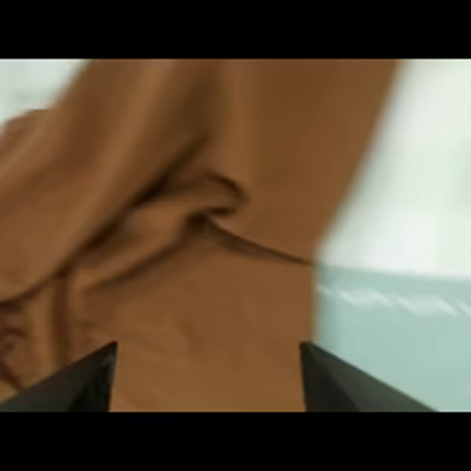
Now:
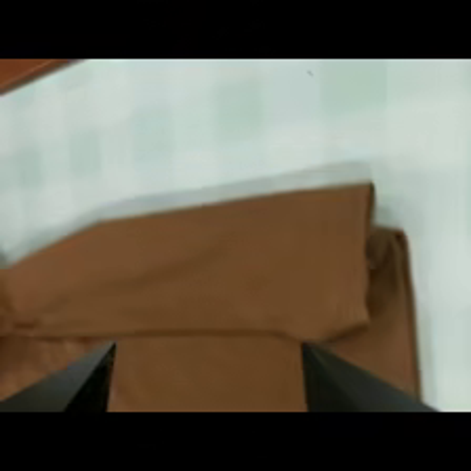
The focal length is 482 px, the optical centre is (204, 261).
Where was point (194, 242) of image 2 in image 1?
out of view
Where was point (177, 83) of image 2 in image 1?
out of view
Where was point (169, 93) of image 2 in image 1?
out of view
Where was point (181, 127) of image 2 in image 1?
out of view
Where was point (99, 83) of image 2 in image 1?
out of view
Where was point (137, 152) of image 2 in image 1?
out of view
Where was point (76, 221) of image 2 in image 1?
out of view
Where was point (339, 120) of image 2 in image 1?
out of view
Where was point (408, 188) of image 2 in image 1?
out of view
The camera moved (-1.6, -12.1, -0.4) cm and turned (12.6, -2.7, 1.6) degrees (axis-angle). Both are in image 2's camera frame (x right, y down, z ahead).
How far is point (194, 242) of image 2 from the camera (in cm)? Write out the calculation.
In image 1: out of view, so can't triangulate
Depth ≈ 34.9 cm
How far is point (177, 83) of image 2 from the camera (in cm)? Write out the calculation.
In image 1: out of view, so can't triangulate
Depth ≈ 36.1 cm
